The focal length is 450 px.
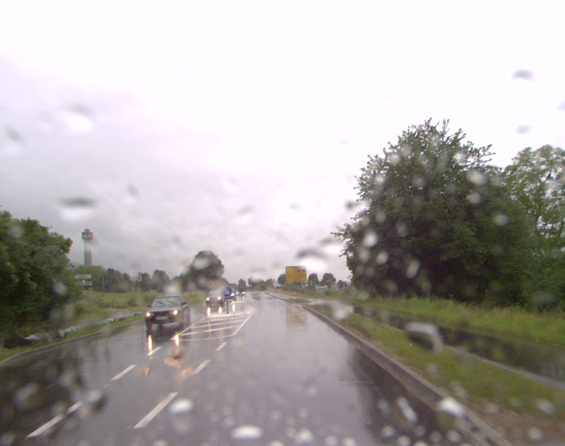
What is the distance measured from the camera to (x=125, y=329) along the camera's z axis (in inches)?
841

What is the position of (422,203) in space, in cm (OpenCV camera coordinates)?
(956, -115, 3101)

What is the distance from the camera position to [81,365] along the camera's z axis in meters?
21.4

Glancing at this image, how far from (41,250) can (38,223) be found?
3.59 ft

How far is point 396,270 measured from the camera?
41.4m

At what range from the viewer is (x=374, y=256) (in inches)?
1410

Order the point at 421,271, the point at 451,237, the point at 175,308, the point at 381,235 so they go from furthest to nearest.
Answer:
the point at 421,271 > the point at 381,235 > the point at 451,237 > the point at 175,308

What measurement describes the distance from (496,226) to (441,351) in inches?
1055

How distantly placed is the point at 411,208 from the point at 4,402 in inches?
1042

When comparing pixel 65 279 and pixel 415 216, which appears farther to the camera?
pixel 415 216

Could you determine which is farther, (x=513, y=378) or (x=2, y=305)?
(x=2, y=305)

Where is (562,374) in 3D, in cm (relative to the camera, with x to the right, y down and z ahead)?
(420, 224, 647)

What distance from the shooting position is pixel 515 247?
30.7 meters

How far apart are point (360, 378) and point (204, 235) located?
1880 centimetres

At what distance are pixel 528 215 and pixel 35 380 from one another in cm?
3847

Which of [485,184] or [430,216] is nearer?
[430,216]

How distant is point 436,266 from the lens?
36.0 m

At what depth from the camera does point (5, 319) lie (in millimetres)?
16904

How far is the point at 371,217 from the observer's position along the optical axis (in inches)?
1318

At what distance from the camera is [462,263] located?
35607 millimetres

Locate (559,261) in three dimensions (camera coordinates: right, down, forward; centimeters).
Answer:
(1949, 273, 3143)

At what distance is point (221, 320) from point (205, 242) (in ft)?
14.2

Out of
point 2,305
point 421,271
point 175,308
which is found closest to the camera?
point 2,305
